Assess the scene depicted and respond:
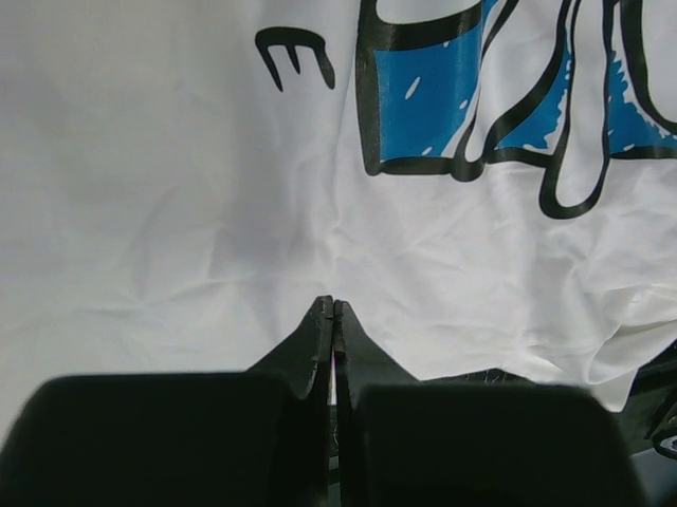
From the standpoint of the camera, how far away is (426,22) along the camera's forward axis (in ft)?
0.44

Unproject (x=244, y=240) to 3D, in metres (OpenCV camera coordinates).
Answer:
(-0.041, -0.007, 0.177)

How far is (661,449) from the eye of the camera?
0.45 m

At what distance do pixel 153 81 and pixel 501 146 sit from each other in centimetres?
13.3

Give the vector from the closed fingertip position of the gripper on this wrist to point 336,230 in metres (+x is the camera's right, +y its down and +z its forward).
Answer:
(0.000, -0.031, 0.037)

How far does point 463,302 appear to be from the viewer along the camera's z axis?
0.771 feet

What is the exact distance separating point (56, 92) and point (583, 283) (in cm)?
24.7

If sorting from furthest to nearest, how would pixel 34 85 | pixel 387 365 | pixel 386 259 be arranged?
pixel 386 259 > pixel 34 85 > pixel 387 365

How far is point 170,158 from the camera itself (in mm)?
150

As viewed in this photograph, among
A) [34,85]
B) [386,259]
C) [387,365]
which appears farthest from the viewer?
[386,259]

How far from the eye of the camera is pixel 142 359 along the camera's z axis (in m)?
0.20

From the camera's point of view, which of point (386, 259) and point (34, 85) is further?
point (386, 259)

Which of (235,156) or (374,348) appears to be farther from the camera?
(235,156)

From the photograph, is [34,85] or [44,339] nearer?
[34,85]

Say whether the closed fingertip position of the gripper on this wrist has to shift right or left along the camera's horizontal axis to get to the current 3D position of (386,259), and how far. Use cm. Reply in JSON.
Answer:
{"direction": "right", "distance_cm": 2.5}

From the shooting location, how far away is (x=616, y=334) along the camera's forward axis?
24.3 cm

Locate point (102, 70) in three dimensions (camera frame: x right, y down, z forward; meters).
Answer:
(-0.075, -0.059, 0.129)

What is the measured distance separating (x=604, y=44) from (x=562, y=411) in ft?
0.56

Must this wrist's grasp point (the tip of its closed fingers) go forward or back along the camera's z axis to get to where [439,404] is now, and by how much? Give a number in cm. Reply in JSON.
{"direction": "back", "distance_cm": 11.6}

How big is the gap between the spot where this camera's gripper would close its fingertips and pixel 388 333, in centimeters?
9.1

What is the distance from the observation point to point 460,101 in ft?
0.49

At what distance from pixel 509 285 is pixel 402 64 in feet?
0.47

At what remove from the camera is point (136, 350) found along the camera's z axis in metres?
0.19

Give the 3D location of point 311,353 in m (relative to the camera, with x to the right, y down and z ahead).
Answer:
(-0.006, 0.022, 0.092)

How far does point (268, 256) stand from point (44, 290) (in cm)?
9.1

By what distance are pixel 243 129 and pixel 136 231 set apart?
0.06 meters

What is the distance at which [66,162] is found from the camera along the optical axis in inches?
5.54
